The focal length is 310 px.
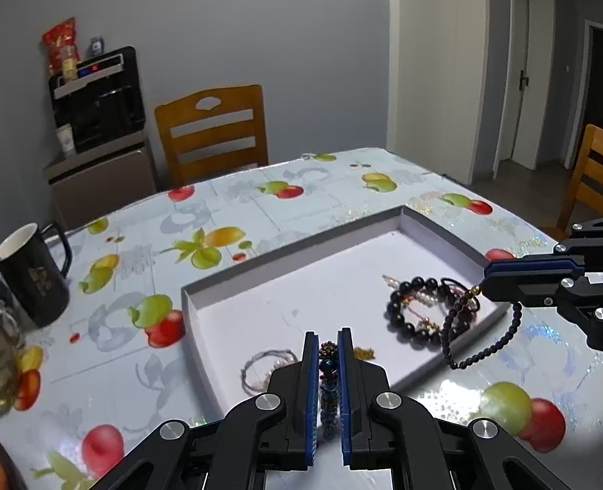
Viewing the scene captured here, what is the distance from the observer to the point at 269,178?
59.4 cm

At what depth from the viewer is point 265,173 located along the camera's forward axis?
24.25 inches

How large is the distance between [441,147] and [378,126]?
759 millimetres

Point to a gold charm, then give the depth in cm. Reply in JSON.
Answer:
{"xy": [476, 291], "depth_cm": 15.7}

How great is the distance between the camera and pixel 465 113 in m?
1.961

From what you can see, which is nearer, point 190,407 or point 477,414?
point 477,414

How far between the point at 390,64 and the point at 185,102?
1124 millimetres

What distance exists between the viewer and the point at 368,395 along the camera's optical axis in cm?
8.1

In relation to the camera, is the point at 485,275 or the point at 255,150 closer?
the point at 485,275

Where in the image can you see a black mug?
(33, 275)

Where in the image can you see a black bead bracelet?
(418, 303)

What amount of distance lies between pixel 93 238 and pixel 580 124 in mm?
4378

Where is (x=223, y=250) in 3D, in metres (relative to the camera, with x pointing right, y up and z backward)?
(-0.103, -0.007, -0.407)

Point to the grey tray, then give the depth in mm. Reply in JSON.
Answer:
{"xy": [278, 267], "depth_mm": 343}

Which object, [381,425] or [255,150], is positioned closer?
[381,425]

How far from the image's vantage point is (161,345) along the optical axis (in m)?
0.283

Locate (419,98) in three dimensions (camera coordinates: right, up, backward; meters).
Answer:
(0.721, 0.943, -1.727)

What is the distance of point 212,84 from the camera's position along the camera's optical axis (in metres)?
1.202

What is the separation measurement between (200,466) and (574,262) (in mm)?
188

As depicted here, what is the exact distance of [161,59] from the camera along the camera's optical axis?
1.042 m

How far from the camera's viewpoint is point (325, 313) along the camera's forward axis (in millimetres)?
300
